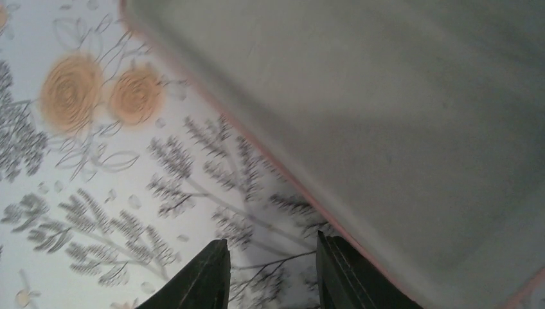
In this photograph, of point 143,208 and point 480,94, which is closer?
point 480,94

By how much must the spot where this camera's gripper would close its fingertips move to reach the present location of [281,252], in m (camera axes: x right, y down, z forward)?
(0.001, 0.001, 0.007)

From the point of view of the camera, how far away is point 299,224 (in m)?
0.101

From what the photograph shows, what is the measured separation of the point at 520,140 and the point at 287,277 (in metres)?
0.087

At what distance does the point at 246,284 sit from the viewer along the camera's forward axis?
0.105 metres

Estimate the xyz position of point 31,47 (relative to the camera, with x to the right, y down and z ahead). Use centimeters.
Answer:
(-13.4, -6.0, 15.1)

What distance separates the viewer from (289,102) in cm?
10.5

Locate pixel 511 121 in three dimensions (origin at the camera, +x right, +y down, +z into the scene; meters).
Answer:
(0.074, -0.011, 0.084)

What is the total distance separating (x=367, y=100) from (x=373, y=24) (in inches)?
1.10

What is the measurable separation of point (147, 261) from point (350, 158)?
95 mm

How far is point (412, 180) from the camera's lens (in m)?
0.091

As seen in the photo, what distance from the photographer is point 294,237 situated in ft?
0.333

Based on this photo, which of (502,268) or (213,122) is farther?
(213,122)

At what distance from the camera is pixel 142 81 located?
12.7 centimetres

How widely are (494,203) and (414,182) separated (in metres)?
0.023

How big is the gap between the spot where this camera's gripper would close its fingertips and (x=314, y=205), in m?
0.021

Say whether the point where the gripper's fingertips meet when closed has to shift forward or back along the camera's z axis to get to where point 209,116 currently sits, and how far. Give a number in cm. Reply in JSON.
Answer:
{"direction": "forward", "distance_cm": 2.0}

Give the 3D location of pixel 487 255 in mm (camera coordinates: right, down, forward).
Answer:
(65, 30, 83)

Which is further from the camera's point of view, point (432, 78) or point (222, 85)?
point (222, 85)

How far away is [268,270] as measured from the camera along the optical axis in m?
0.103

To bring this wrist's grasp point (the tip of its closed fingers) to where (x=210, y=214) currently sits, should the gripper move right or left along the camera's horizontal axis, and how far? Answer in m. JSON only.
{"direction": "left", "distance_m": 0.028}

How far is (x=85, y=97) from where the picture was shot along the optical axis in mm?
137

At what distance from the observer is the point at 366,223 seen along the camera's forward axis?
0.094m

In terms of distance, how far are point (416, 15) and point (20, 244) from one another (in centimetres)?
20.7

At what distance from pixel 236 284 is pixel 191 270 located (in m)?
0.042
